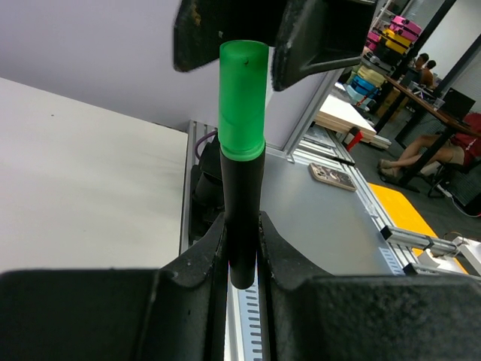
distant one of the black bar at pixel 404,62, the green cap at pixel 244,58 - The black bar.
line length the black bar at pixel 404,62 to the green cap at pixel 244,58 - 17.4 ft.
